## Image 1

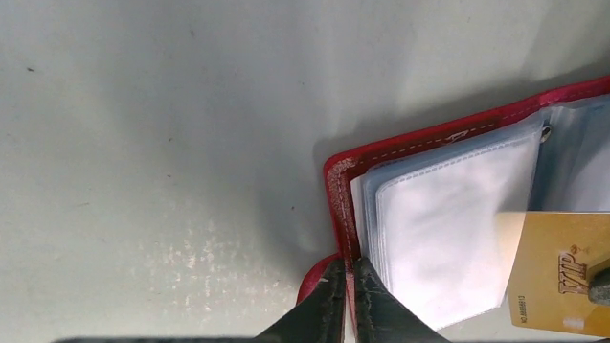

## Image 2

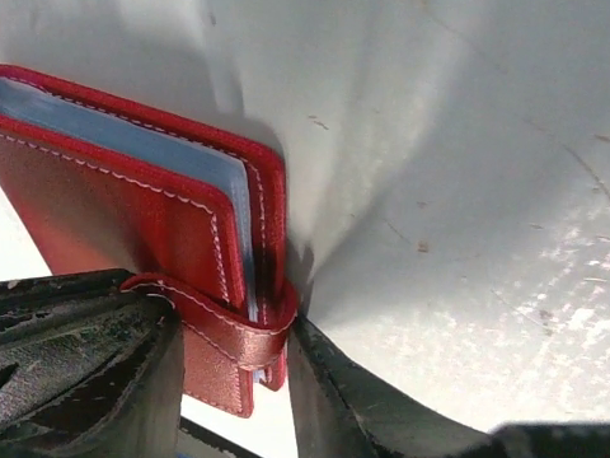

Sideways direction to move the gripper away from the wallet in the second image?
Right
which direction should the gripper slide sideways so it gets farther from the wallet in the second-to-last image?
Left
